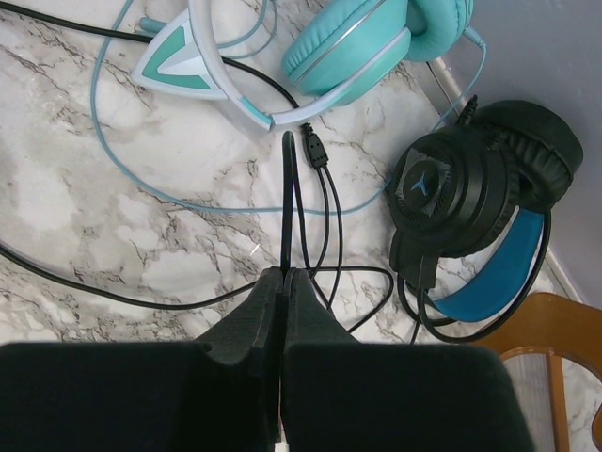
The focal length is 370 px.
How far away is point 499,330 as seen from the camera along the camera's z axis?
414 millimetres

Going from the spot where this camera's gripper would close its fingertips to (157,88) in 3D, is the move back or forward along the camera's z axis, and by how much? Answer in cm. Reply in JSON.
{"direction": "forward", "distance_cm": 5.7}

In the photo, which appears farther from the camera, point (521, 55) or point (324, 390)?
point (521, 55)

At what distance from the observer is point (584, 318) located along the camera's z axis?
0.40 metres

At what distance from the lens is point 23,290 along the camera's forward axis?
231 mm

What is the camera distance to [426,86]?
1.081 ft

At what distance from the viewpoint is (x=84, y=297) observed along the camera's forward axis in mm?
246

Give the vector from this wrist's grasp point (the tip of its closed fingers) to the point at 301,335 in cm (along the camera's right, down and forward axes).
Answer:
(0.6, 0.4, -6.8)

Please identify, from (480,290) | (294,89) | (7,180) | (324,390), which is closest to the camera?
(324,390)

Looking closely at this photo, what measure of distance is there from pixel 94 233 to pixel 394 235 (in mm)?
231

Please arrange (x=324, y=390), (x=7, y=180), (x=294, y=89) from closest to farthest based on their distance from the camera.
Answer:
(x=324, y=390)
(x=7, y=180)
(x=294, y=89)

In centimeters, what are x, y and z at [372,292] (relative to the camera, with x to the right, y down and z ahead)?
(6.4, 5.8, 34.8)

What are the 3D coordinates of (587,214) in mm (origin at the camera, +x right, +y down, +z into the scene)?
(290, -17, 373)

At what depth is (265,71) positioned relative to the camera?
26.7cm

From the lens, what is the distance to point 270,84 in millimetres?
269

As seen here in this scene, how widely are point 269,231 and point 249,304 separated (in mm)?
192

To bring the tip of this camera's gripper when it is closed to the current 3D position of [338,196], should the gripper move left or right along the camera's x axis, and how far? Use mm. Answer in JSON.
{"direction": "right", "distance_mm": 35}

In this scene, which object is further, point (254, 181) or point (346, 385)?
point (254, 181)

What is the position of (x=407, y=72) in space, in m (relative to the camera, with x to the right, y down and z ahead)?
(0.090, -0.136, 0.318)

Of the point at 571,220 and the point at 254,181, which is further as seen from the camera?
the point at 571,220

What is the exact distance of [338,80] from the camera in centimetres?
22.8

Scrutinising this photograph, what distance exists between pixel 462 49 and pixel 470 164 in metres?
0.13

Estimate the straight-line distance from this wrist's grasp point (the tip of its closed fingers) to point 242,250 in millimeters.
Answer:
143

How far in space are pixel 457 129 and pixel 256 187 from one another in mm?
156

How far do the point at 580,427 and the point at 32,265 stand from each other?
2.391ft

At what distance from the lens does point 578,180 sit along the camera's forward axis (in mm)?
343

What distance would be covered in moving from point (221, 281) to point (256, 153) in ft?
0.33
